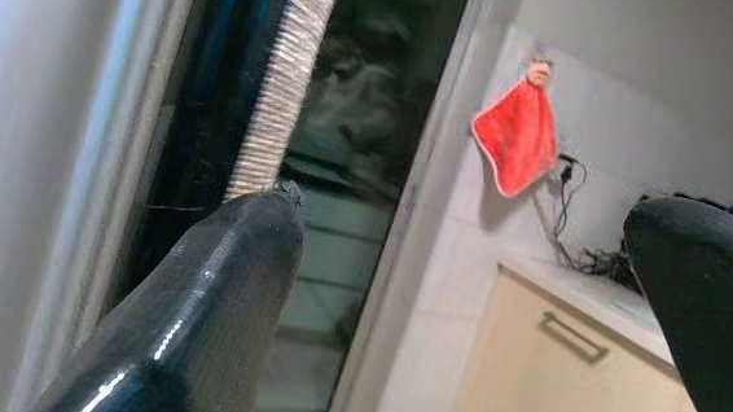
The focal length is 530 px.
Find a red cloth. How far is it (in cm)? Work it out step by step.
Position in the image: (513, 130)
Edge pixels: (502, 98), (537, 177)
Size in pixels = √((537 - 502)² + (177 - 98)²) = 86 px
True size ≈ 19.7 cm
Distance from the camera = focal length · true size / size in pixels = 530 · 19.7 / 86 = 121.4 cm
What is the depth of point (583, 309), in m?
1.068
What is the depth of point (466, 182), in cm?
123.6
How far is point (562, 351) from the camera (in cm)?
111.0
